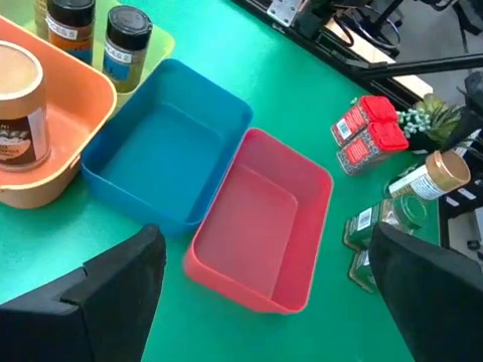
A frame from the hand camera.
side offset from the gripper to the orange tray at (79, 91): Left: 6.9 inches
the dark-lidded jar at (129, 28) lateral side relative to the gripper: Left
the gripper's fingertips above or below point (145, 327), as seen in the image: Above
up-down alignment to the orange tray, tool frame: Up: 1.3 inches
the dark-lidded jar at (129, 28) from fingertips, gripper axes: Left: 4.7 inches / up: 3.6 inches / forward: 10.5 inches
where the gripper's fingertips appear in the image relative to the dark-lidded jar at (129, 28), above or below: Below
